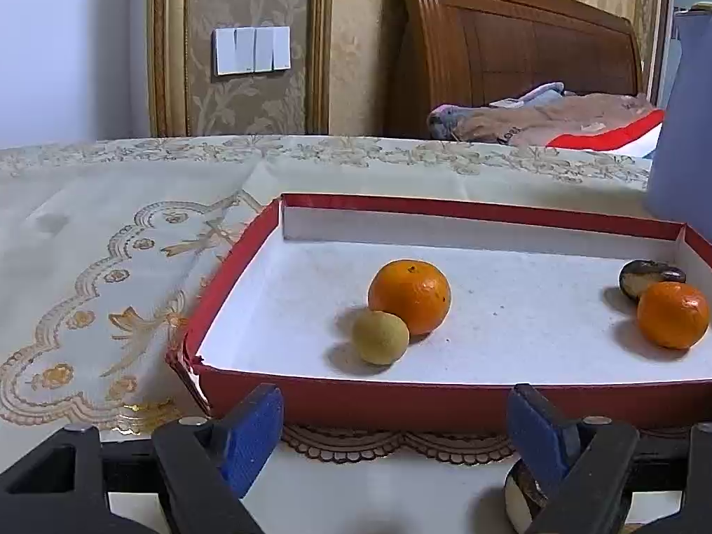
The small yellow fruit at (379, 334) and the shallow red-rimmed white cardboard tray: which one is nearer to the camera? The small yellow fruit, by the look of it.
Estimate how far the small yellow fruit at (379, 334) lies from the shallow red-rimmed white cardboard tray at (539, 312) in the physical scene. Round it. About 4 inches apart.
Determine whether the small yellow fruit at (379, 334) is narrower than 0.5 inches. no
